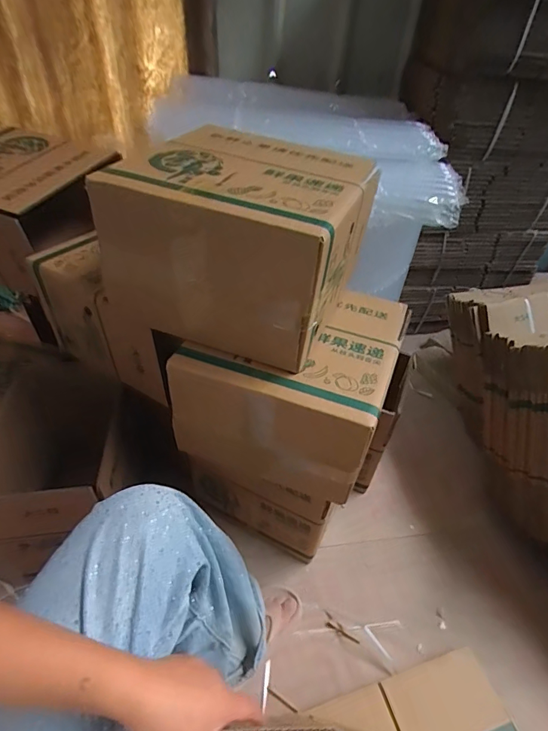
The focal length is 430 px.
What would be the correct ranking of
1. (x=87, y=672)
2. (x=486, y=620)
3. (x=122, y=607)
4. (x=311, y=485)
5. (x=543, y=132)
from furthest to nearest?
1. (x=543, y=132)
2. (x=486, y=620)
3. (x=311, y=485)
4. (x=122, y=607)
5. (x=87, y=672)

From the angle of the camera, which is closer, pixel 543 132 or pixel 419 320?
pixel 543 132

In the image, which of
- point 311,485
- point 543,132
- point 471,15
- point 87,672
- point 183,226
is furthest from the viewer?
point 543,132

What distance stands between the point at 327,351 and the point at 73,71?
1109mm

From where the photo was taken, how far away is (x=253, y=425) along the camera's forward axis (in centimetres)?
61.6

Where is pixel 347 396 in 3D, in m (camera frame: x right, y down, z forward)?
(0.100, 0.043, 0.567)

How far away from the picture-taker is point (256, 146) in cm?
67.5

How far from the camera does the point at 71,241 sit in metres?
0.807

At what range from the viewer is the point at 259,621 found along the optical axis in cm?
65.9

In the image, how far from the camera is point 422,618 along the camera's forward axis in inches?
31.57

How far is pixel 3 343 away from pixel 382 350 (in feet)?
2.904

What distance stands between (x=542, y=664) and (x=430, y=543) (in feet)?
0.956

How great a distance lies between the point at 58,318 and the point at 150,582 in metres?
0.567

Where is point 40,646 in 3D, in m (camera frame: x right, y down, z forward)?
(-0.175, 0.211, 0.315)

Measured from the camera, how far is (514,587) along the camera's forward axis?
2.919ft

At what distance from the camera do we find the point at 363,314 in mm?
717

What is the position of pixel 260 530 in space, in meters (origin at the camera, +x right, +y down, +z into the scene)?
(-0.026, 0.354, 0.891)

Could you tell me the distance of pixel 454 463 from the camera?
1.134m

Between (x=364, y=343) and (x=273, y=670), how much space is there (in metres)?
0.597

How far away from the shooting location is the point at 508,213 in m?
1.252

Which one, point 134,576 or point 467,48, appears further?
point 467,48

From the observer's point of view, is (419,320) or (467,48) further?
(419,320)

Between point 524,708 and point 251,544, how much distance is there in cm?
57.0
